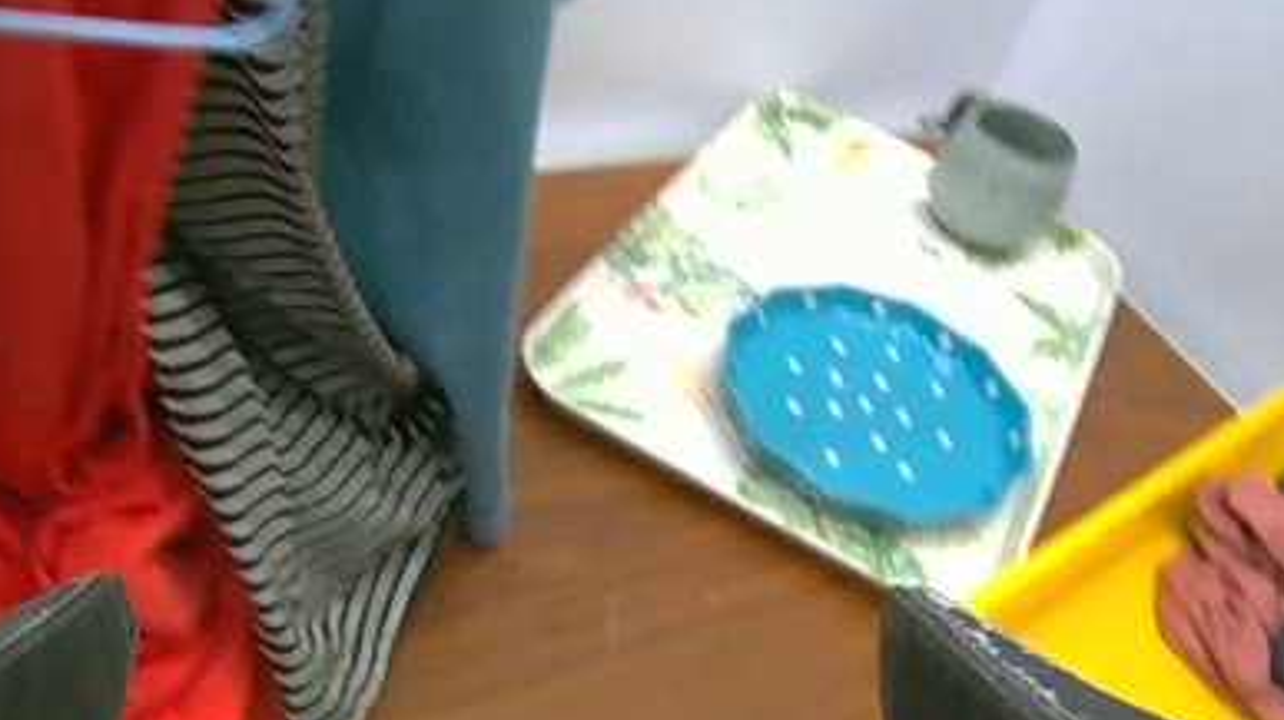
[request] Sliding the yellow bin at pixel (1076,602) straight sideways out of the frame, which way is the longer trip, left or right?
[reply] left
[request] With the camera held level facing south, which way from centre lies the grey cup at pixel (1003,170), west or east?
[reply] west
